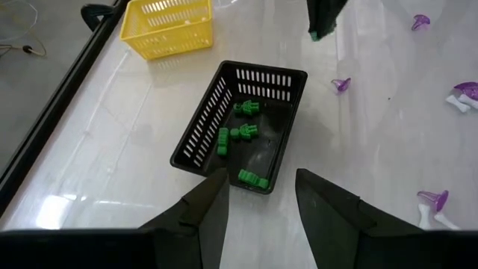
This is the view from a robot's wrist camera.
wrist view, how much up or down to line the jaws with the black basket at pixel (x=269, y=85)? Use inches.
Shift 0.4 inches up to line up.
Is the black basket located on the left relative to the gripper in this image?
No.
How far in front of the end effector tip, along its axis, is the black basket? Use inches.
8.7 inches from the fingertips.
